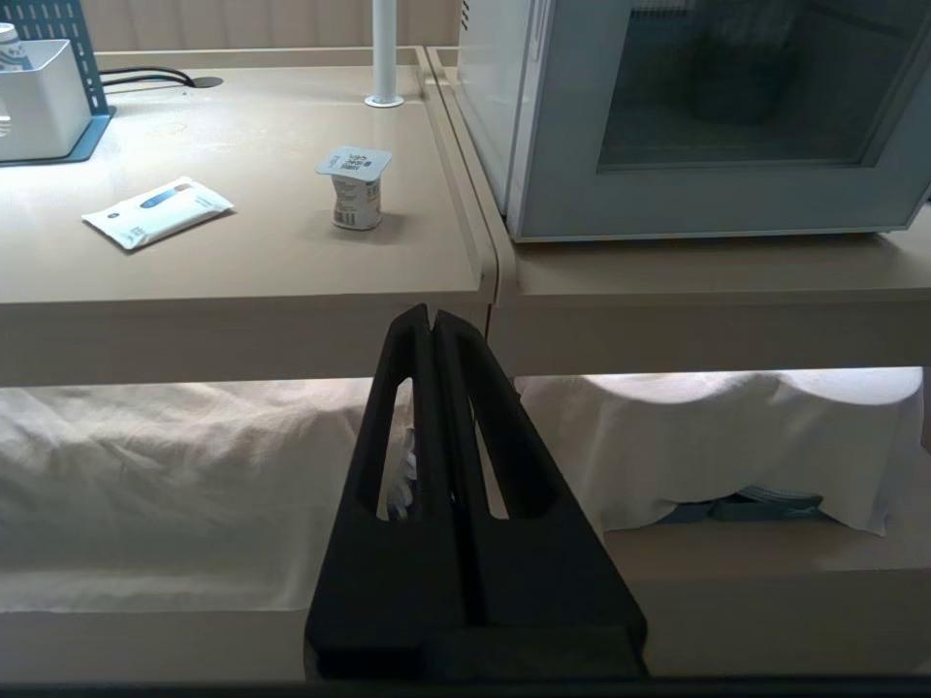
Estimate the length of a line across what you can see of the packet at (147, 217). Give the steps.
Physical span ~ 12.0 cm
Opposite edges: (105, 234), (214, 191)
Apparent span = sqrt((214 - 105)**2 + (234 - 191)**2) = 117 px
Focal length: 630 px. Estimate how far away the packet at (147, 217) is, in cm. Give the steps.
Depth = focal length * physical span / apparent span = 630 * 12.0 / 117 = 64.6 cm
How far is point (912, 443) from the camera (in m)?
0.852
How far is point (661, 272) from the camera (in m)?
0.566
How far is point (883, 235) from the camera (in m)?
0.622
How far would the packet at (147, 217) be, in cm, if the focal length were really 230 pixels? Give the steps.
Depth = focal length * physical span / apparent span = 230 * 12.0 / 117 = 23.6 cm
